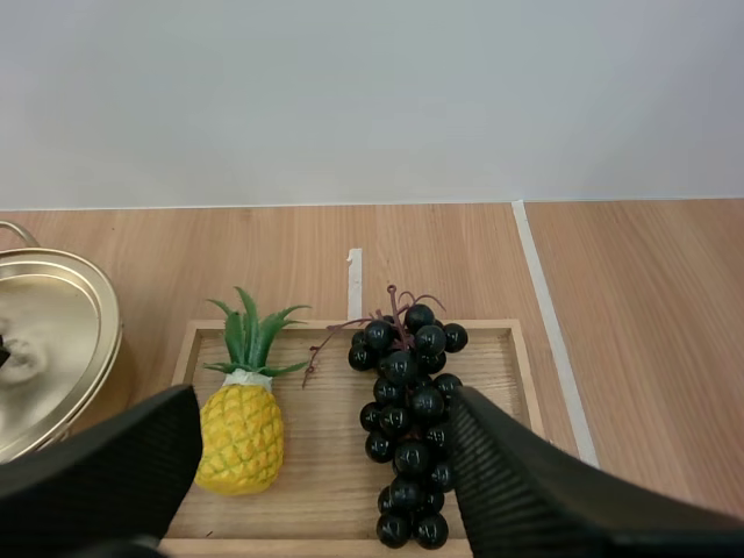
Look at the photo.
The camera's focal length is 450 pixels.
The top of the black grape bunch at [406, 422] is 68 mm above the work surface.
